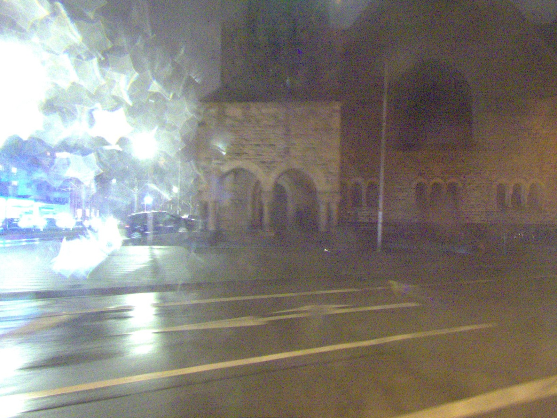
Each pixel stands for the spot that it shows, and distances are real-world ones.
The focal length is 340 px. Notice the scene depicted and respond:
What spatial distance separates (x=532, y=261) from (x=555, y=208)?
14074 mm

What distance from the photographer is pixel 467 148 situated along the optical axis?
23426 millimetres

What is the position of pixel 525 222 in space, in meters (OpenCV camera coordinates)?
(16.28, 0.84, 22.99)

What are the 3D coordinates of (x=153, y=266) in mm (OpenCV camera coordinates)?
(-3388, 1489, 9146)

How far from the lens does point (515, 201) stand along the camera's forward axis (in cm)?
2354

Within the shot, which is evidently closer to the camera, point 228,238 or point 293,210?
point 228,238

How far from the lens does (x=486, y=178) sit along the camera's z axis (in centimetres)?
2336

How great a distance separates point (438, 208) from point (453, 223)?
136cm

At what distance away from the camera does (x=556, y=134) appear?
2328cm

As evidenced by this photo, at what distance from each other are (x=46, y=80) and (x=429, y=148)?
2494 cm

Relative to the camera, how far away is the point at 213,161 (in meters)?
16.8

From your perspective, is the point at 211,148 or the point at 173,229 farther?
the point at 173,229

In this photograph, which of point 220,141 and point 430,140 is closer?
point 220,141

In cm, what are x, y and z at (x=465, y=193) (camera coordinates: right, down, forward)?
(1258, -97, 2339)

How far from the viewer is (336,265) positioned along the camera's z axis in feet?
33.4

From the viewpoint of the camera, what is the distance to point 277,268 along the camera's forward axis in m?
9.32

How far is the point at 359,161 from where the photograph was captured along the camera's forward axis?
77.7ft

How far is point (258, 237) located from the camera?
611 inches

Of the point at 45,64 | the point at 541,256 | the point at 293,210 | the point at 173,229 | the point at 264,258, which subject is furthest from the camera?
the point at 293,210

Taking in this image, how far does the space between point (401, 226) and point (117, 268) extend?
1915 cm

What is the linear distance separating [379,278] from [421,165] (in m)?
16.6

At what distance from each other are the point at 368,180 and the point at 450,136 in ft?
21.2

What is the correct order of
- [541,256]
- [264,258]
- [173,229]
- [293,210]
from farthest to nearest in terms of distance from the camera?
1. [293,210]
2. [173,229]
3. [541,256]
4. [264,258]
